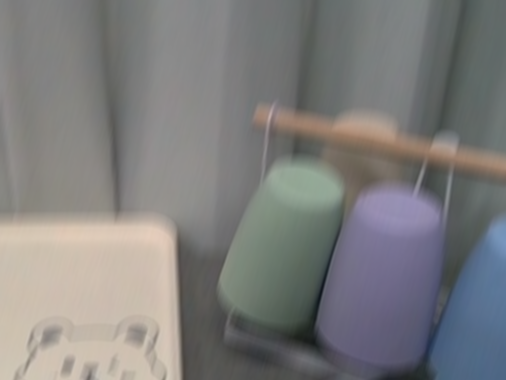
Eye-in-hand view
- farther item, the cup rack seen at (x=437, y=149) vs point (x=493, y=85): Point (x=493, y=85)
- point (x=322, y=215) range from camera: 42.5 cm
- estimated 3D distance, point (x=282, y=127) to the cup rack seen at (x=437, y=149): 11.8 cm
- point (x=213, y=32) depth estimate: 56.3 cm
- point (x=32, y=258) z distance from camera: 61.5 cm
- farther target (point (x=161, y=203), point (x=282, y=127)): Point (x=161, y=203)
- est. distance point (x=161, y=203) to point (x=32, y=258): 13.8 cm
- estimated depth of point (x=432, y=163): 51.0 cm
